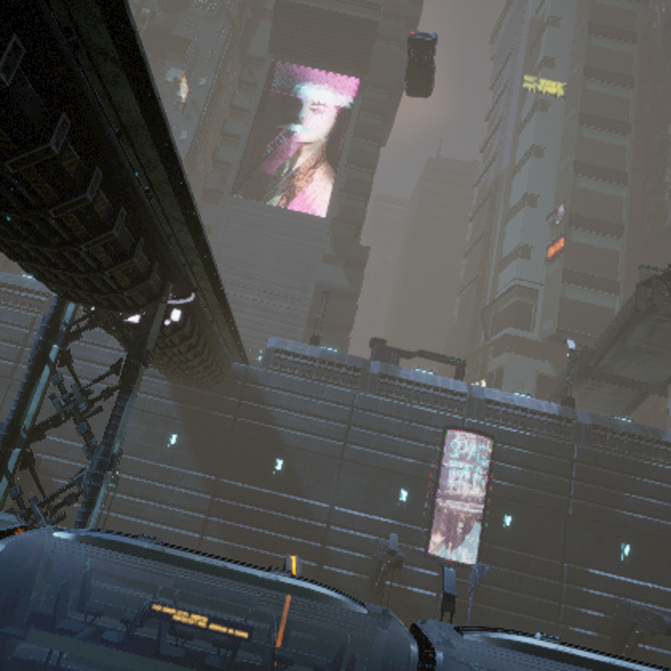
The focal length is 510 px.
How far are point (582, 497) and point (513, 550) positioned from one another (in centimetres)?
460

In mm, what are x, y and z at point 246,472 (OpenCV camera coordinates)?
(-4659, 7062, 26421)

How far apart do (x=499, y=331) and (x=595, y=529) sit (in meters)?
29.4

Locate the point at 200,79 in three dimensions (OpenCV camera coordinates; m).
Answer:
(-12.63, -23.84, 46.32)

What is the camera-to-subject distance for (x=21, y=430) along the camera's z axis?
45.2 feet

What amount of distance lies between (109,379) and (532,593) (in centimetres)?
2417

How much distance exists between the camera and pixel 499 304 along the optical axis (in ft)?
186

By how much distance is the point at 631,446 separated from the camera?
29059 mm

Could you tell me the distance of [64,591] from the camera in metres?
9.43

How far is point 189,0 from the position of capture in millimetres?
51883

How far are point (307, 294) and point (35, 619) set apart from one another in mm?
31964

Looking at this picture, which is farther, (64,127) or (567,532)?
(567,532)

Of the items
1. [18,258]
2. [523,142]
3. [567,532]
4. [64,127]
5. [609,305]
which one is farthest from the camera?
[523,142]

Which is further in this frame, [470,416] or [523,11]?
[523,11]

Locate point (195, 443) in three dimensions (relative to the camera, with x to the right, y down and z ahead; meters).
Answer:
(-7.37, 5.63, 26.50)

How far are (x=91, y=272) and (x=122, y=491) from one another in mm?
18461

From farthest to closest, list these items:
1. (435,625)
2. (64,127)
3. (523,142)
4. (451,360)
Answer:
(523,142) > (451,360) > (435,625) > (64,127)

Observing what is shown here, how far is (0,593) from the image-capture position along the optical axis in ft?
31.3

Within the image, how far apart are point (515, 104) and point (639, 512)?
181ft

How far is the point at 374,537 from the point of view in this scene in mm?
26141

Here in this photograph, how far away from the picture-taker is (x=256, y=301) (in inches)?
1576

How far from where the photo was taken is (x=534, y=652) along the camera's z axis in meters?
10.3

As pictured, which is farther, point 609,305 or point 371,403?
point 609,305
